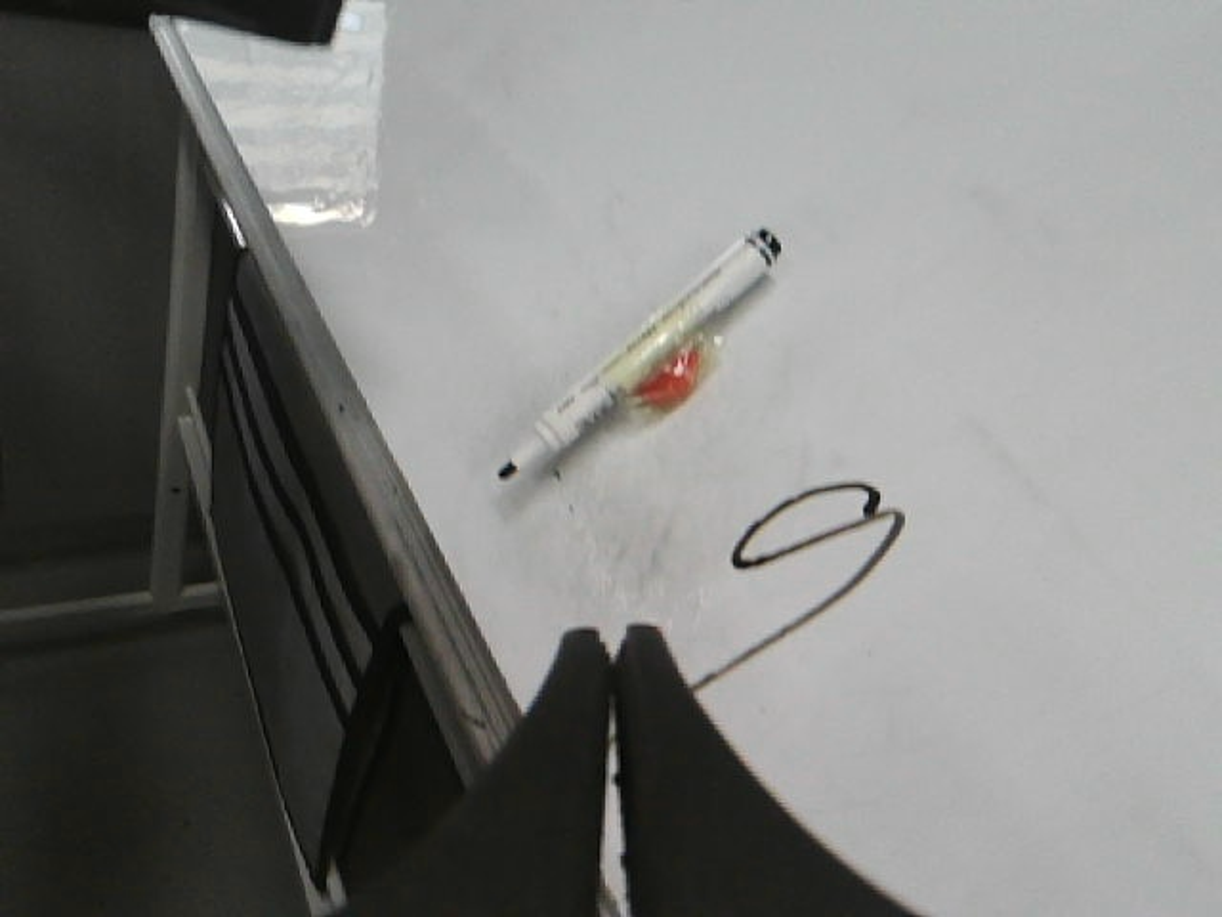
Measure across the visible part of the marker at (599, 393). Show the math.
Real span ≈ 13.6 cm
Opposite edges: (504, 479), (774, 237)
Span in pixels = sqrt((774 - 504)^2 + (479 - 237)^2) = 363 px
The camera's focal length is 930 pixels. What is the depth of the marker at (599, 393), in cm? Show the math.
Distance from the camera = focal length * real span / span in pixels = 930 * 13.6 / 363 = 34.8 cm
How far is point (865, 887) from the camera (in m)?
0.06
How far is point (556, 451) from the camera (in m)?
0.37
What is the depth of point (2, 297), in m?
1.03
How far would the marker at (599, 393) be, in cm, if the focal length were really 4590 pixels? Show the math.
Distance from the camera = focal length * real span / span in pixels = 4590 * 13.6 / 363 = 172.0 cm
